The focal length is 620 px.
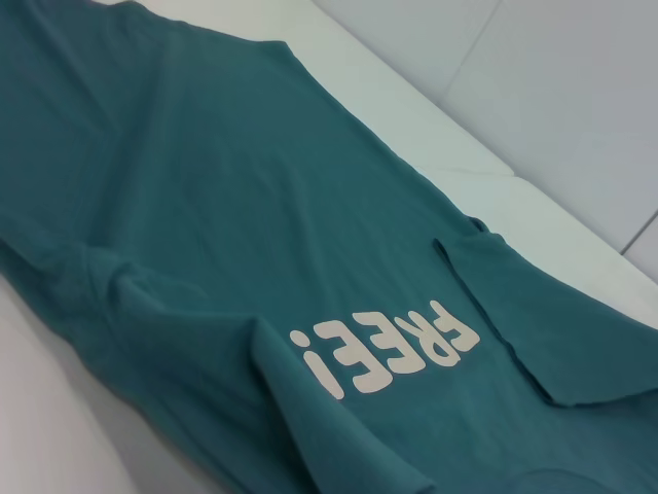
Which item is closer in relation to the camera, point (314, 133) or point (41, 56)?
point (41, 56)

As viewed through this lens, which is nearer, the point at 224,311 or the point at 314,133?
the point at 224,311

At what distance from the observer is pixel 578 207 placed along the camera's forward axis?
0.902m

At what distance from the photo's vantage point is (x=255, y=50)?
77.9 cm

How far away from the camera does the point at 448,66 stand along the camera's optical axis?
3.397ft

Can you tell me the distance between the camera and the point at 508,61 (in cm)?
96.6

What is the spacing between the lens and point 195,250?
389mm

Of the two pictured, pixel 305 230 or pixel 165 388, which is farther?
pixel 305 230

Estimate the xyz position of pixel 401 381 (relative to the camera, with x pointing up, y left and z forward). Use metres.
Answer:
(-0.079, -0.048, 0.380)

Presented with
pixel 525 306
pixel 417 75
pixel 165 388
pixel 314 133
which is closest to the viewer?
pixel 165 388

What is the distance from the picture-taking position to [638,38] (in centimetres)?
83.9

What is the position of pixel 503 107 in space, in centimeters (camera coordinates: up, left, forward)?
(22.2, -28.0, 97.5)

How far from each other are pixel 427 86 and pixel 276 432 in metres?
0.892

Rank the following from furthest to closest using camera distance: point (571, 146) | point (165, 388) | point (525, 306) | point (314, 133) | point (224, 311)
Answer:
point (571, 146)
point (314, 133)
point (525, 306)
point (224, 311)
point (165, 388)

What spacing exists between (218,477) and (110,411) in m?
0.054

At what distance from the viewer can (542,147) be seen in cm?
93.5

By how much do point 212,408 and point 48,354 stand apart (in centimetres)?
7.7

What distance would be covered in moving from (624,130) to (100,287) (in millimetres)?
783

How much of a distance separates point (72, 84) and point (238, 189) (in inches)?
5.86

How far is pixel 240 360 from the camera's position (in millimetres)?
273

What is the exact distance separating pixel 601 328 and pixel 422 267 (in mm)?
157

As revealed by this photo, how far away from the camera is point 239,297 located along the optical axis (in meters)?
0.372

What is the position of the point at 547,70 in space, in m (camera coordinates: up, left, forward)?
(0.264, -0.329, 0.925)
